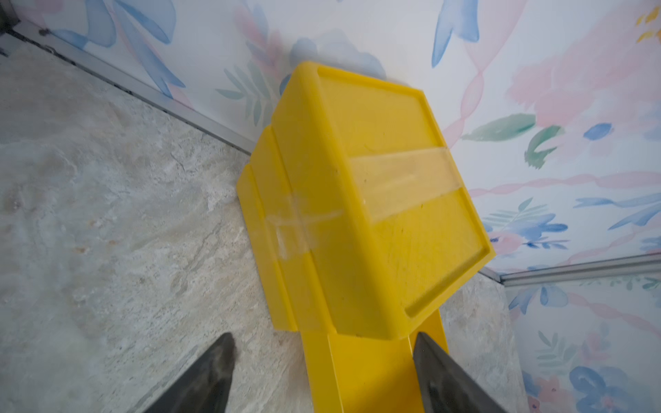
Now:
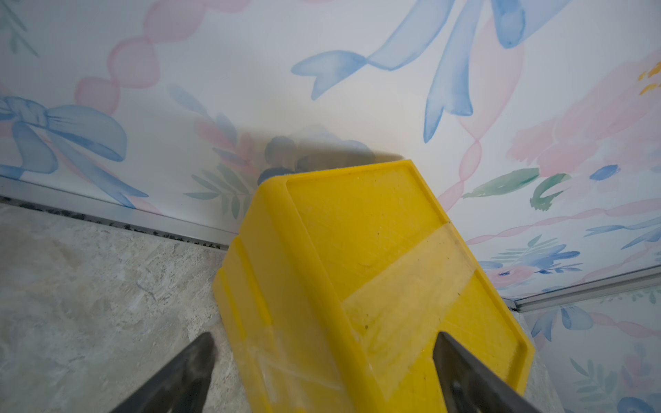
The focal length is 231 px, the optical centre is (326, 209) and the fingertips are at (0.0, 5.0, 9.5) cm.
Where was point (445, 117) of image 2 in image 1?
[453, 40]
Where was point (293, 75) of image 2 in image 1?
out of view
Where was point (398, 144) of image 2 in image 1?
[409, 69]
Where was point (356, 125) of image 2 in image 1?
[373, 37]
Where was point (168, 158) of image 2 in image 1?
[207, 47]
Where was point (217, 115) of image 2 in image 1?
[255, 7]
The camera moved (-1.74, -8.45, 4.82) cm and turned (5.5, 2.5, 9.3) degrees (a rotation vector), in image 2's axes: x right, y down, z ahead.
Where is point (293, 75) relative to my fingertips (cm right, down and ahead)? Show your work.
Same point in image 1: out of view, so can't triangulate
Depth: about 19.5 cm
Right of the camera: about -2.8 cm
Down from the camera: about -10.6 cm
From the fingertips = (right, down, depth) - fingertips = (-2.8, -10.6, 19.5) - (0.0, 5.0, 9.5) = (-2.8, -15.6, 10.0) cm
Between the fingers? no
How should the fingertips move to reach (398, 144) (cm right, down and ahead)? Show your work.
Same point in image 1: (409, 69)
Lens distortion: small, but non-square pixels can throw off triangulation
Depth: about 25.5 cm
Right of the camera: about 8.0 cm
Down from the camera: about -6.8 cm
From the fingertips = (right, down, depth) - fingertips = (8.0, -6.8, 25.5) - (0.0, 5.0, 9.5) = (8.0, -11.8, 16.0) cm
Between the fingers? no
